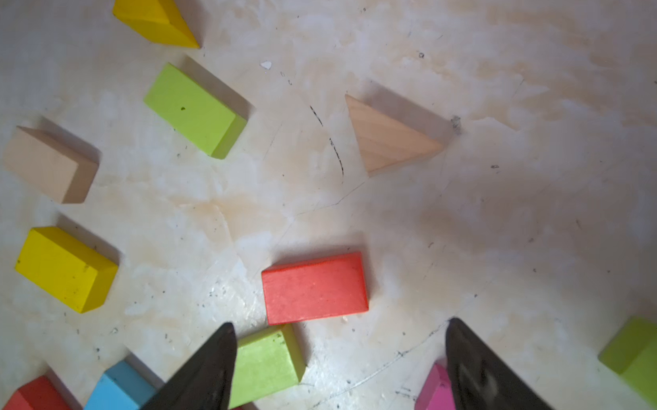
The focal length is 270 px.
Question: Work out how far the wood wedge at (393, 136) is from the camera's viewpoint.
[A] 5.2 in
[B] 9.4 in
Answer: A

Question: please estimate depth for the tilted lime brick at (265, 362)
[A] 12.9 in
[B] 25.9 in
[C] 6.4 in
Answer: C

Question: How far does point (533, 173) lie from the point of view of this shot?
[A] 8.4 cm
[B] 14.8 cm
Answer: B

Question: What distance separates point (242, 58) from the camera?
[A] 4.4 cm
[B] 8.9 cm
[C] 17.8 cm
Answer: C

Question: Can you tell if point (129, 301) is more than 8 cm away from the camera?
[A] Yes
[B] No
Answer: A

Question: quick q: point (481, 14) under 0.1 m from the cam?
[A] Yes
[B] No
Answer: B

